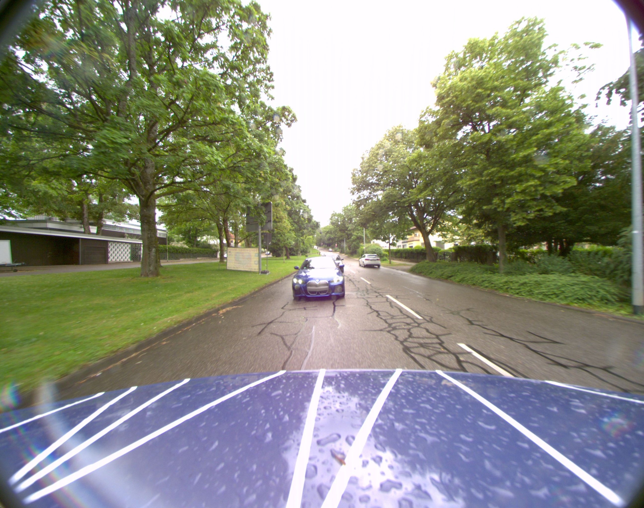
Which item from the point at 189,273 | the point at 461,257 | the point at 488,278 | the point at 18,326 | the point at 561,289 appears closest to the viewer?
the point at 18,326

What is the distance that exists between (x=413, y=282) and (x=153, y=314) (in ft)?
39.1

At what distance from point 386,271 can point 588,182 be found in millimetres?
12943

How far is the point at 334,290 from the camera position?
764cm

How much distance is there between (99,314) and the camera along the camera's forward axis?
20.0ft

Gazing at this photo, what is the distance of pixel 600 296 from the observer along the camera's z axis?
20.9 feet

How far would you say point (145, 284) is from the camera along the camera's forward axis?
1000cm

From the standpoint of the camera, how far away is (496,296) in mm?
8926

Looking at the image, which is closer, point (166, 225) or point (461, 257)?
point (461, 257)

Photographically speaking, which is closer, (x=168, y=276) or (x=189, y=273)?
(x=168, y=276)

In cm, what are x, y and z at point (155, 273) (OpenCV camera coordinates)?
(-806, 81, 1087)

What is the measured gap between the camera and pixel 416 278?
14758mm

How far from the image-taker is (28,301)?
6.75m

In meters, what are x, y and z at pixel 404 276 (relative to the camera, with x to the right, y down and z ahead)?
(5.62, 1.40, 15.64)

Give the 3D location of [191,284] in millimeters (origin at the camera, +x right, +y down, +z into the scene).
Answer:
(-6272, 1313, 10777)

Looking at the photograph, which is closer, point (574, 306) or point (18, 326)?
point (18, 326)

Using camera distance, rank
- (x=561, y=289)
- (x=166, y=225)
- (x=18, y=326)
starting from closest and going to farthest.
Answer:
(x=18, y=326) → (x=561, y=289) → (x=166, y=225)

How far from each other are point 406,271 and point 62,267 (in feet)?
103

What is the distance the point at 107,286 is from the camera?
30.2 ft

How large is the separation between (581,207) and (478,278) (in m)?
5.87

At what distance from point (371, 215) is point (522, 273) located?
12.2 metres

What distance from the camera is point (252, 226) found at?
1688 cm

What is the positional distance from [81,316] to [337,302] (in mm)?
7029
